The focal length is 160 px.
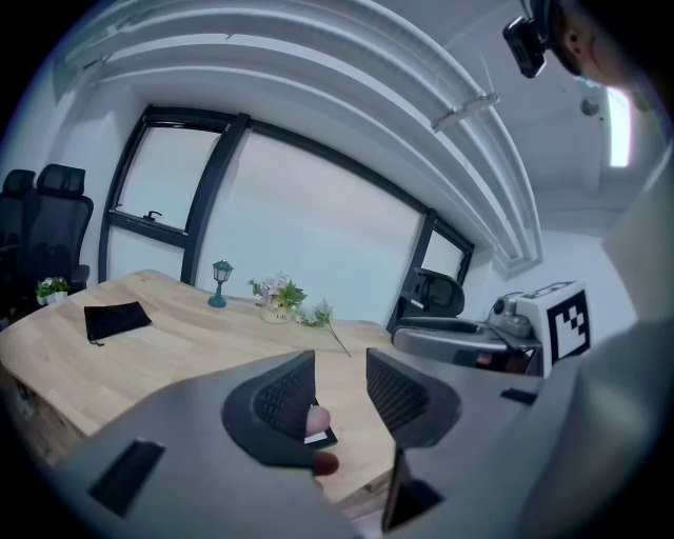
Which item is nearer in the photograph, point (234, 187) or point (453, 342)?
point (453, 342)

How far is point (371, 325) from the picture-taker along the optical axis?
0.91 m

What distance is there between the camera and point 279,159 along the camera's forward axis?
0.90 m

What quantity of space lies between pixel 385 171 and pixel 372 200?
0.24 m

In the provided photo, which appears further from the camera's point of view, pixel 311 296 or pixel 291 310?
pixel 311 296

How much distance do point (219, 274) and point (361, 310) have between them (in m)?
1.07

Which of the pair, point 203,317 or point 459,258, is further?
point 459,258

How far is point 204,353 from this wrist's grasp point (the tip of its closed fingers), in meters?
0.43

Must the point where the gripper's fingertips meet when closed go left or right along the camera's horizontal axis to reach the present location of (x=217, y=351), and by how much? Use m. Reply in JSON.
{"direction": "left", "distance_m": 0.335}

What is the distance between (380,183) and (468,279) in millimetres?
1519

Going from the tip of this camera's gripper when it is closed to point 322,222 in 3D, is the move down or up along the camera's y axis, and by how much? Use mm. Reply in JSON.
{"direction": "up", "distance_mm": 388}

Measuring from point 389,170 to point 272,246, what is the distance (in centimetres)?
97.5

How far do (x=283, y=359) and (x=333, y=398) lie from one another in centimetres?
35.5

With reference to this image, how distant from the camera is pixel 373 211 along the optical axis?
1188 mm

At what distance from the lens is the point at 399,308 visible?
0.91m

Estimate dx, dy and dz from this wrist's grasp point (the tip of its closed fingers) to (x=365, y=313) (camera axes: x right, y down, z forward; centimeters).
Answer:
(21.0, 31.8, 121.5)

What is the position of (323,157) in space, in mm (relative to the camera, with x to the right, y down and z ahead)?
(-119, -802, 979)

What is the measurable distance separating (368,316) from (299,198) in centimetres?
108.6

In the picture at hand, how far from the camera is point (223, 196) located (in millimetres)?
826

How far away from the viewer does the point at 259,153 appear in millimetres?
843

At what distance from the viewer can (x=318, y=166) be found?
39.09 inches

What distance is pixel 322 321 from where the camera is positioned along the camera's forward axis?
0.69 meters

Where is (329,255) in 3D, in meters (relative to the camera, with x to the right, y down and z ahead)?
(-0.083, -0.108, 1.132)

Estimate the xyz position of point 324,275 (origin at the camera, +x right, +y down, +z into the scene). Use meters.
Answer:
(-0.115, 0.037, 1.147)

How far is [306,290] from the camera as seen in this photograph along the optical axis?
1.12 m

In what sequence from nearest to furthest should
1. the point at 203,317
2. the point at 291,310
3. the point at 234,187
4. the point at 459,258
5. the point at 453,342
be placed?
the point at 453,342
the point at 203,317
the point at 291,310
the point at 234,187
the point at 459,258

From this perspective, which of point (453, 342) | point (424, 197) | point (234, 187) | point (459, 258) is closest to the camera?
point (453, 342)
